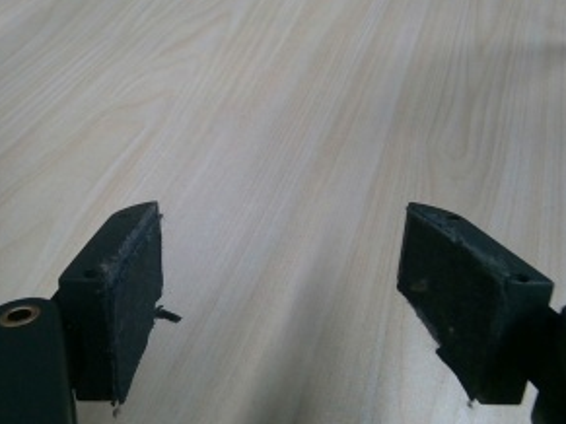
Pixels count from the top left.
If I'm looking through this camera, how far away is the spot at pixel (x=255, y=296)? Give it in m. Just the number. 0.169
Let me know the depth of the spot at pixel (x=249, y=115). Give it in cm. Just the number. 23.5
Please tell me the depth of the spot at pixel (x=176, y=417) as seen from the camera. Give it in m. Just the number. 0.141
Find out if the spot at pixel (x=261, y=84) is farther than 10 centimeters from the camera Yes
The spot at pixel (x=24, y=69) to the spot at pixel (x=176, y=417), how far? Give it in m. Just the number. 0.238
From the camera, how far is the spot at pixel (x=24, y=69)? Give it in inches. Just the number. 10.1
